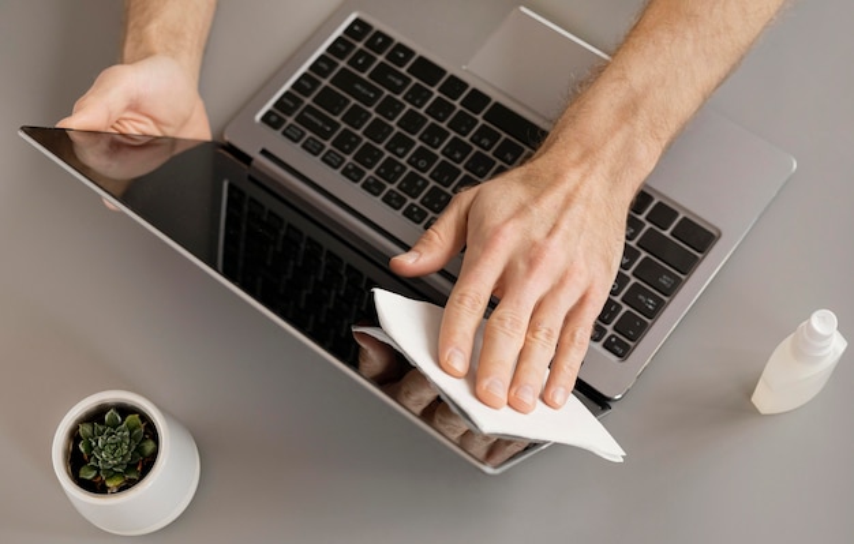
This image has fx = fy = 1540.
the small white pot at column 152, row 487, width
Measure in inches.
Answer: 3.3 in
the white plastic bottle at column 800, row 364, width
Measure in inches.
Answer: 1.4 in
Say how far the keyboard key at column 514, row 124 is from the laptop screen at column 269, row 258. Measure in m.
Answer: 0.192 m
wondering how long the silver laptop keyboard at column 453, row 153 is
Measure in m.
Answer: 0.270 m
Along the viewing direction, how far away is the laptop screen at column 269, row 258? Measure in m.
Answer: 0.875 m
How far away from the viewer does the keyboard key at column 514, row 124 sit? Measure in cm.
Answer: 96.7 cm
